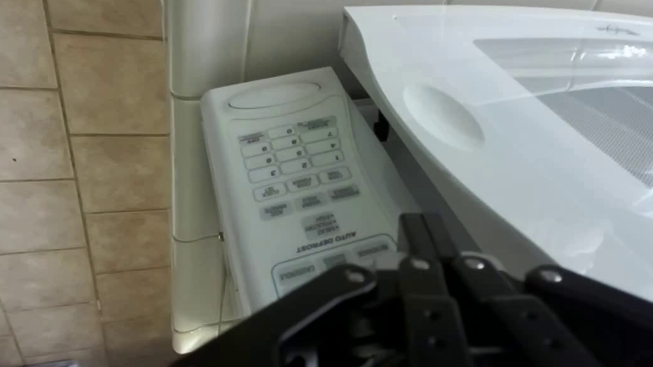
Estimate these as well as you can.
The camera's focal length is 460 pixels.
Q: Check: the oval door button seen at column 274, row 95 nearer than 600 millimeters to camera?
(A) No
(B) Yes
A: B
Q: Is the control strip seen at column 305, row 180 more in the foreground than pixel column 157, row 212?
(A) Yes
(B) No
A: A
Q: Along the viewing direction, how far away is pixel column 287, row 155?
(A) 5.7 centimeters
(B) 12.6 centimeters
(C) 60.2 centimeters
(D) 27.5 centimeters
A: D
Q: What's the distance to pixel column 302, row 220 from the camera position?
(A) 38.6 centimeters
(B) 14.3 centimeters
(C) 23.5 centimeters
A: C
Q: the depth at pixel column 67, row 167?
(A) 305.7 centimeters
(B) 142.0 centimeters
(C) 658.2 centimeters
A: B
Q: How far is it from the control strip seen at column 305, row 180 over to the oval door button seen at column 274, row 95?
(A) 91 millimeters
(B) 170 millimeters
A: A
